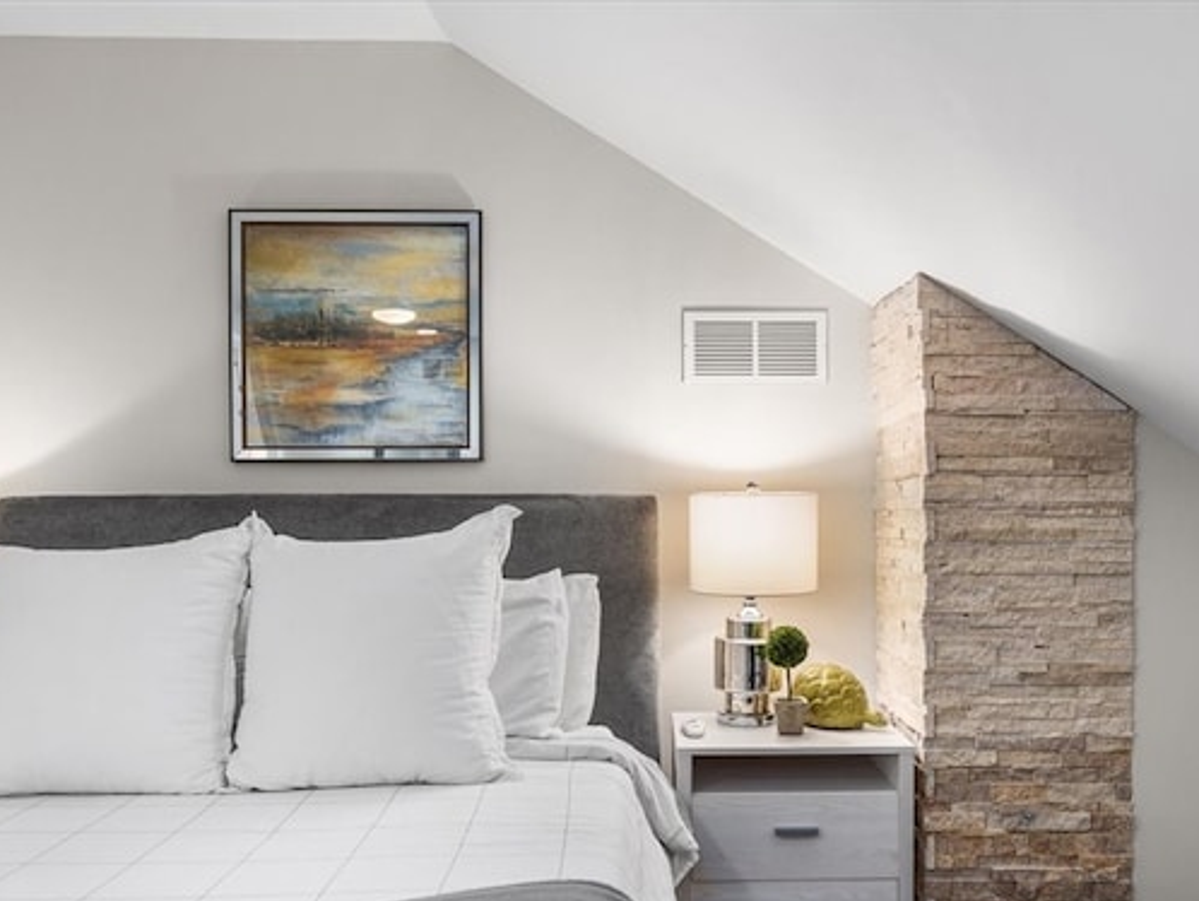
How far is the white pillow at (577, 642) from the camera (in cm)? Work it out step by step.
Endpoints: (583, 573), (578, 729)
Physical size ≈ 39.5 cm
Size in pixels = √((583 - 578)² + (729 - 573)²) = 156 px
Focal length ≈ 1120 px
Depth = focal length × physical size / size in pixels = 1120 × 39.5 / 156 = 283.6 cm
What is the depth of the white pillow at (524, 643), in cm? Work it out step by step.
Endpoints: (537, 574), (524, 736)
Physical size ≈ 38.4 cm
Size in pixels = √((537 - 524)² + (736 - 574)²) = 163 px
Depth = focal length × physical size / size in pixels = 1120 × 38.4 / 163 = 263.9 cm
